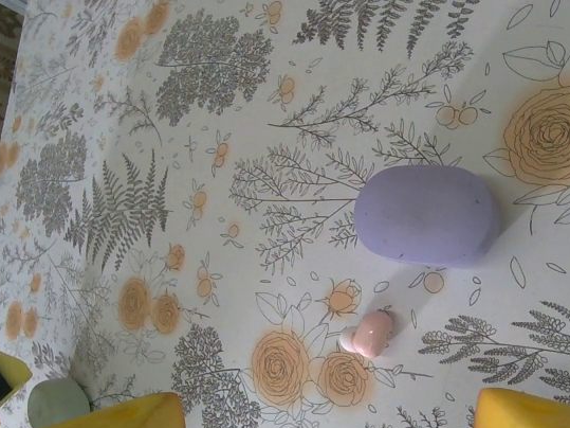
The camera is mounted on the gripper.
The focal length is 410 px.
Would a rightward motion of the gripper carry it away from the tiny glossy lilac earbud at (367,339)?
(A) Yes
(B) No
(B) No
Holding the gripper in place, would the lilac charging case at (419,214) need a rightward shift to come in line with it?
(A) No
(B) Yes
(A) No
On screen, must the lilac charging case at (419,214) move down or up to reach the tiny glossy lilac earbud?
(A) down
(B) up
(A) down
